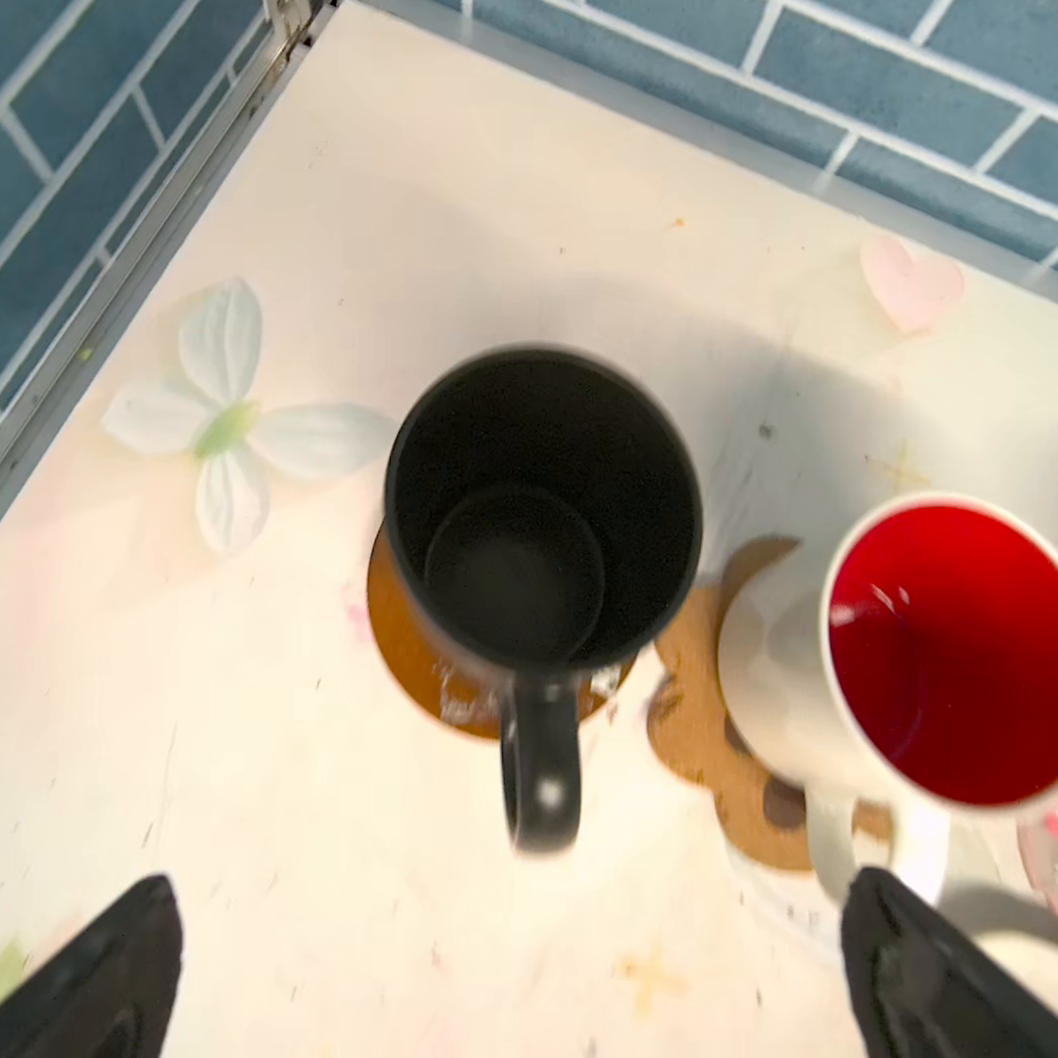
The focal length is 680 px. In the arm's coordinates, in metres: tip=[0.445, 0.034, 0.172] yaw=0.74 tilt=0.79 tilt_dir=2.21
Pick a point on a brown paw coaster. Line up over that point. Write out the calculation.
Brown paw coaster: at (686, 729)
Spot straight below the gripper: (457, 806)
Offset right in the image ≈ 0.085 m
Offset up in the image ≈ 0.024 m
Image right, in the arm's axes = (cos(yaw), sin(yaw)) = (cos(0.74), sin(0.74)) = (0.738, 0.674)
Image up, in the arm's axes = (-sin(yaw), cos(yaw)) = (-0.674, 0.738)
Move = offset right * image right + offset up * image up = 0.085 * (0.738, 0.674) + 0.024 * (-0.674, 0.738) = (0.047, 0.075) m
Goal = tip + move = (0.445, 0.034) + (0.047, 0.075) = (0.492, 0.109) m
Length of the move = sqrt(0.047^2 + 0.075^2) = 0.089 m
Lined up already (within 0.02 m)? 0.089 >= 0.02, so no
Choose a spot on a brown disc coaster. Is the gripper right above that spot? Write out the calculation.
Brown disc coaster: at (402, 657)
Spot straight below the gripper: (457, 806)
Offset right in the image ≈ -0.021 m
Offset up in the image ≈ 0.049 m
Image right, in the arm's axes = (cos(yaw), sin(yaw)) = (cos(0.74), sin(0.74)) = (0.738, 0.674)
Image up, in the arm's axes = (-sin(yaw), cos(yaw)) = (-0.674, 0.738)
Move = offset right * image right + offset up * image up = -0.021 * (0.738, 0.674) + 0.049 * (-0.674, 0.738) = (-0.049, 0.022) m
Goal = tip + move = (0.445, 0.034) + (-0.049, 0.022) = (0.396, 0.056) m
Length of the move = sqrt((-0.049)^2 + 0.022^2) = 0.054 m
Lined up (within 0.02 m)? 0.054 >= 0.02, so no
